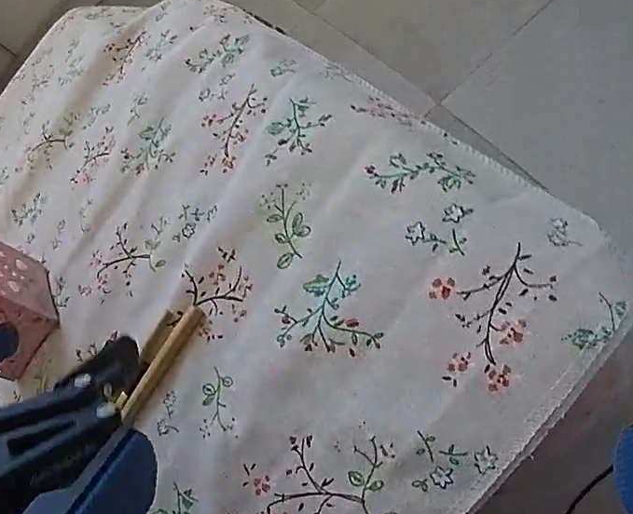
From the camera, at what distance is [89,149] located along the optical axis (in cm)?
43.6

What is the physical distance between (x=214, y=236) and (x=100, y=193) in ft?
0.440

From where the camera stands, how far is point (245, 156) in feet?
1.061

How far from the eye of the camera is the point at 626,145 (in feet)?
1.551

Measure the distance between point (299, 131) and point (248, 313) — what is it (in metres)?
0.101

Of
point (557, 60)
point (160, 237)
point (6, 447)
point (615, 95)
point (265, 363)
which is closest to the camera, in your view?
point (6, 447)

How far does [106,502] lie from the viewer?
91 millimetres

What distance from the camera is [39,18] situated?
116.7 cm

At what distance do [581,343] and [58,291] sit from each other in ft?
1.125

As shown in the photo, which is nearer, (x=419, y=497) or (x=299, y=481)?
(x=419, y=497)

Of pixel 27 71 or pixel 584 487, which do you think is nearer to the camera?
pixel 584 487

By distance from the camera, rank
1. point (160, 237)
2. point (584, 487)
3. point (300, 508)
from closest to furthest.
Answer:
point (300, 508) → point (160, 237) → point (584, 487)

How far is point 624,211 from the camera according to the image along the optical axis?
0.453m

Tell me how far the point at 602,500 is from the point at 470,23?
0.532m

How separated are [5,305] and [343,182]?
0.238 meters

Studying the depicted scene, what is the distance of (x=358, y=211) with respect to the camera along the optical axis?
268 mm

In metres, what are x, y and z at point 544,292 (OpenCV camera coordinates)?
(0.087, 0.014, 0.208)

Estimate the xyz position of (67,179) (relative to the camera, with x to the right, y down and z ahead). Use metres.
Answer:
(-0.205, -0.064, 0.438)

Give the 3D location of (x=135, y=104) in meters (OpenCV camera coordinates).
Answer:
(-0.139, -0.115, 0.410)

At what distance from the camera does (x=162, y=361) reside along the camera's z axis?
298 millimetres

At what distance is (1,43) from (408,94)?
3.458 feet

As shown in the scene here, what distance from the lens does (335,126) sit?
296 millimetres
